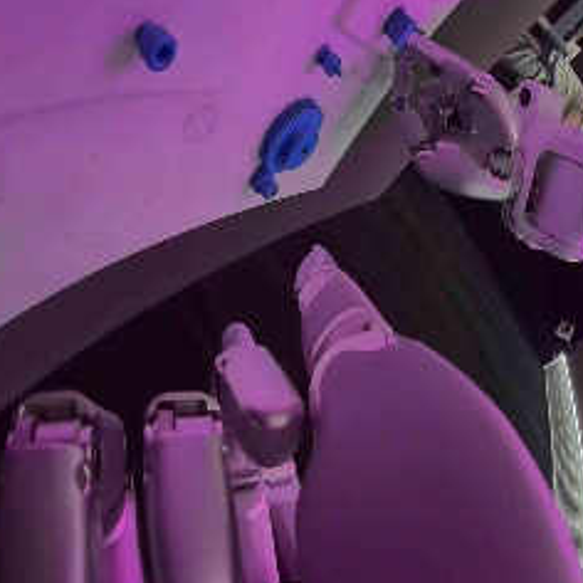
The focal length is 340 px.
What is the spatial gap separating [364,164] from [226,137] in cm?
34.3

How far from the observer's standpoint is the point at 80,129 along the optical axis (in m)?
0.13

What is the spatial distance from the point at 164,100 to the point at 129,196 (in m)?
0.05

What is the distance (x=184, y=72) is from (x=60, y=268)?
0.373 feet

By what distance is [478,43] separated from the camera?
0.41 m

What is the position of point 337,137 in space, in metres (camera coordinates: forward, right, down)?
(0.367, 0.048, -0.141)

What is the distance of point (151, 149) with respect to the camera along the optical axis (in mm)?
181

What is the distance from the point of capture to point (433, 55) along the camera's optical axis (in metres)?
0.24

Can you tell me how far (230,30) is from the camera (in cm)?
14.9

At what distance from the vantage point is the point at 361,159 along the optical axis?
1.613 ft

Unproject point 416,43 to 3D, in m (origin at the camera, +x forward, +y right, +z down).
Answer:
(0.251, 0.098, -0.175)

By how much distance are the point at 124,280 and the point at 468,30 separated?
0.46 meters

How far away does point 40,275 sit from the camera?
0.17 m

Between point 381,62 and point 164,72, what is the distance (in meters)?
0.23

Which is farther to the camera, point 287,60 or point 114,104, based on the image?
point 287,60

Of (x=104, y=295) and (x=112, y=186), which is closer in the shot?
(x=112, y=186)

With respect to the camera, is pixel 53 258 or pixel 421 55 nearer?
pixel 53 258

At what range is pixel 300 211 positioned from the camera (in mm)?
471

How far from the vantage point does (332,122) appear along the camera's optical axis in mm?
330

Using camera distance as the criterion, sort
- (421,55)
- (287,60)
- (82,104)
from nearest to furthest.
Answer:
(82,104) < (287,60) < (421,55)

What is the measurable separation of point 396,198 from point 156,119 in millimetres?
1869

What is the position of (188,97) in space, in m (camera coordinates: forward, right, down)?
(0.176, -0.057, -0.088)

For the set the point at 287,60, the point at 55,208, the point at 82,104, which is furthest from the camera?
the point at 287,60
